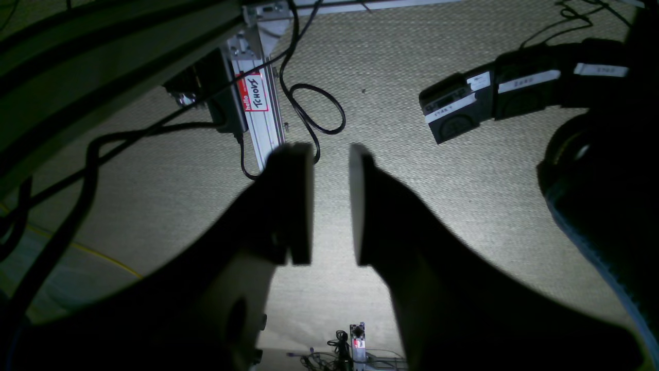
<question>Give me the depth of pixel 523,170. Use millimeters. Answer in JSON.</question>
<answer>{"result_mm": 745}</answer>
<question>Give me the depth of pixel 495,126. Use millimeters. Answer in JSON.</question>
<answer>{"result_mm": 678}</answer>
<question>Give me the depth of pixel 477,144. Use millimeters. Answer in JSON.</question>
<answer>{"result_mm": 705}</answer>
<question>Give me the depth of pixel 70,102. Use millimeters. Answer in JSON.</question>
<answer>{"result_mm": 163}</answer>
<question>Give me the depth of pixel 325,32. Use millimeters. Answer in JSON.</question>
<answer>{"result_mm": 577}</answer>
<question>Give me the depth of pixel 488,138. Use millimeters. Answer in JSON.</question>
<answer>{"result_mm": 696}</answer>
